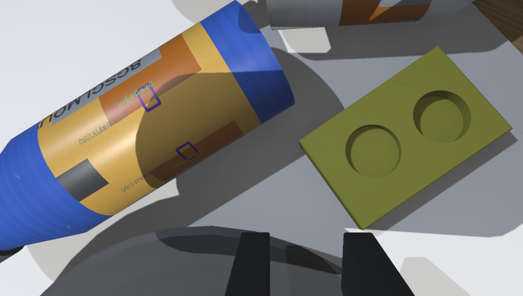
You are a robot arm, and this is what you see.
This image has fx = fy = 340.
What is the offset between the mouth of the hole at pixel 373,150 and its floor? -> 4 millimeters
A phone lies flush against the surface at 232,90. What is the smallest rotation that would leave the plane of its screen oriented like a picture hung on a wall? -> 54 degrees
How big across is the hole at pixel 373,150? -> 21 millimeters
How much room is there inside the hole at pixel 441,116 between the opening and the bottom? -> 7 millimeters
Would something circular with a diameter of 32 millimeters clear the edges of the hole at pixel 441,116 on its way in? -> Nope
